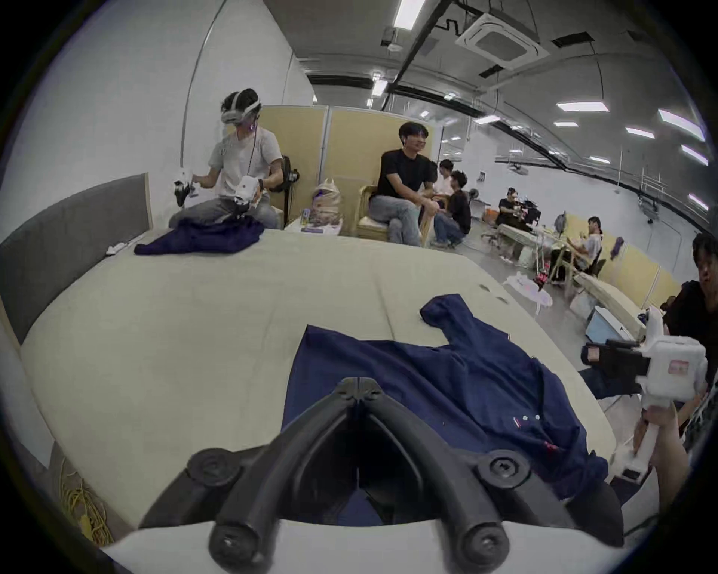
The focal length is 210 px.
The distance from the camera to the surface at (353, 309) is 0.53 m.
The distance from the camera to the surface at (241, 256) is 0.70 m.
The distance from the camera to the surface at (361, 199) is 1.50 m.
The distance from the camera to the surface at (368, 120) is 1.53 m.
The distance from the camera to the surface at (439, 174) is 2.94 m.
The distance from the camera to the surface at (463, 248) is 3.15 m.
